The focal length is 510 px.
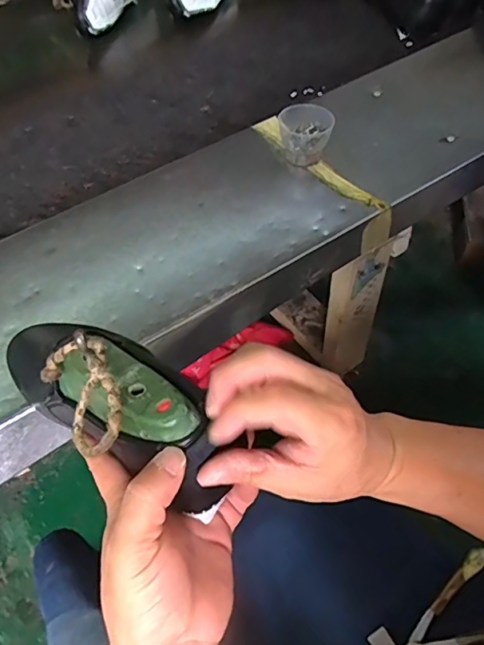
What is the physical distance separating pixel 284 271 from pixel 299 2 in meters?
0.72

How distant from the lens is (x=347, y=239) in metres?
0.56

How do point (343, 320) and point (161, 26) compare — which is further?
point (161, 26)

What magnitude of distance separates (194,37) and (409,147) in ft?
1.74

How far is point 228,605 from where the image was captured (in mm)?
294

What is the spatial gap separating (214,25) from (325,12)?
0.698ft

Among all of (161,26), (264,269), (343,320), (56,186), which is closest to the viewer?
(264,269)

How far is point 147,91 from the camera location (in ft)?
2.65

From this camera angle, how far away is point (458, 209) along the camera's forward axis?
1409 mm

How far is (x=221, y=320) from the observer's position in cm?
52.1

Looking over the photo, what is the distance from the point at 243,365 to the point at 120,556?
115 mm

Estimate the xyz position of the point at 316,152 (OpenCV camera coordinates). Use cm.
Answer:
(8.9, -20.3, 61.0)

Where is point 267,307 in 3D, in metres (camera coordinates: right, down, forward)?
(0.027, -0.016, 0.553)

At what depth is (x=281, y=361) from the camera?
28.3cm

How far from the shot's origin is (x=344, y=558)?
0.53 m

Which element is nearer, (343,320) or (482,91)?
(482,91)

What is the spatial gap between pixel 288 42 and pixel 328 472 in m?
0.81

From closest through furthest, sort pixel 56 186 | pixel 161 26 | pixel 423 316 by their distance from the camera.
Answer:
pixel 56 186 → pixel 161 26 → pixel 423 316

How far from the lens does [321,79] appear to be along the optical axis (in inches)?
30.83

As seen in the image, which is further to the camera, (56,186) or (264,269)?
(56,186)

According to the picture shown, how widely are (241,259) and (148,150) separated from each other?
286 millimetres

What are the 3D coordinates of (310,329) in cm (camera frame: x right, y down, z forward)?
(16.0, 1.6, 119.8)

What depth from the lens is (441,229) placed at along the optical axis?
5.309 ft
